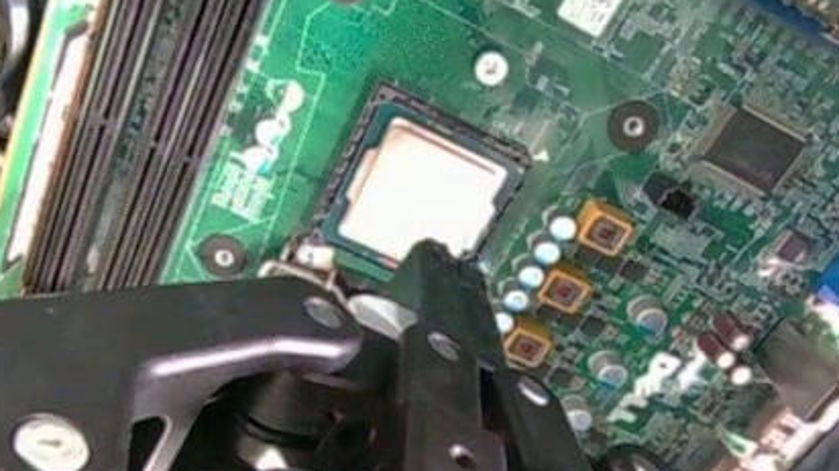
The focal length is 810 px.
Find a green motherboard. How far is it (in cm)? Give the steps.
Pixel: (675, 147)
Edges: (257, 34), (829, 261)
Apparent span = √((829 − 257)² + (261 − 34)²) = 615 px
Actual span ≈ 15.6 cm
Depth = focal length × actual span ÷ apparent span = 810 × 15.6 ÷ 615 = 20.5 cm
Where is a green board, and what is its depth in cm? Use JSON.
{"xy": [685, 45], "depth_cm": 18.3}
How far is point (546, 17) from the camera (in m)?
0.181
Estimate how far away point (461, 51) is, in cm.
18.5
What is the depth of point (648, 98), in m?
0.190
